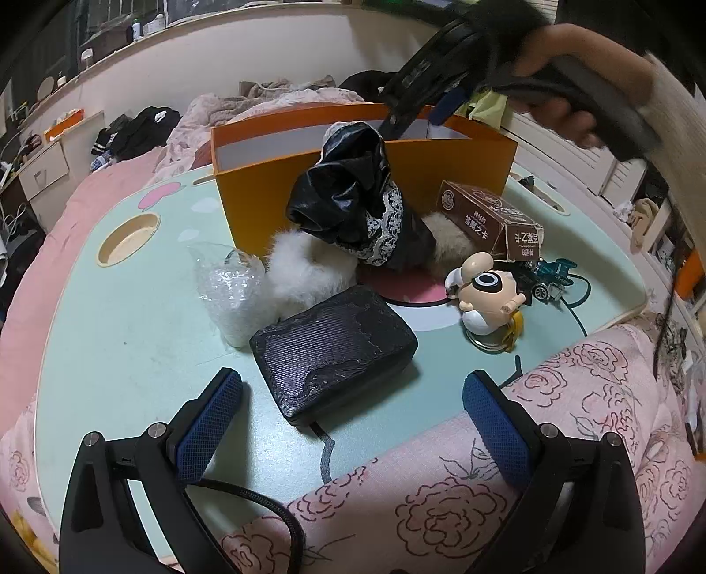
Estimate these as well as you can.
### Taking 6 centimeters as the threshold, is the black textured pouch at 331,345 beyond it from the camera? Answer yes or no.
Yes.

### the depth at the brown carton at 490,219? Roughly is fine.
About 12 centimeters.

### What depth would a depth sensor at the camera report for the spot at pixel 580,267? Roughly is fine.
About 18 centimeters.

### What is the distance between the camera and the spot at pixel 433,179? Roughly is fine.
About 17 centimeters.

### How far from the camera would you say the black bag at 349,201 is? Roughly is fine.
About 11 centimeters.

### I'd like the distance from the camera to the spot at pixel 426,278. Roughly is fine.
About 16 centimeters.

### The spot at pixel 487,345 or the spot at pixel 358,97, farther from camera?
The spot at pixel 358,97.

### Could you work out the distance between the brown carton at 490,219 and the spot at pixel 580,267? Roughly is fine.
About 15 centimeters.

